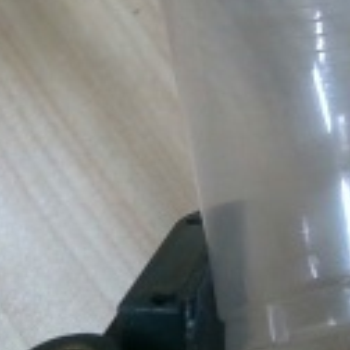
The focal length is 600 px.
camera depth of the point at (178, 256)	8.8cm
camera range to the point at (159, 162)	15.4cm
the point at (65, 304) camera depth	15.0cm
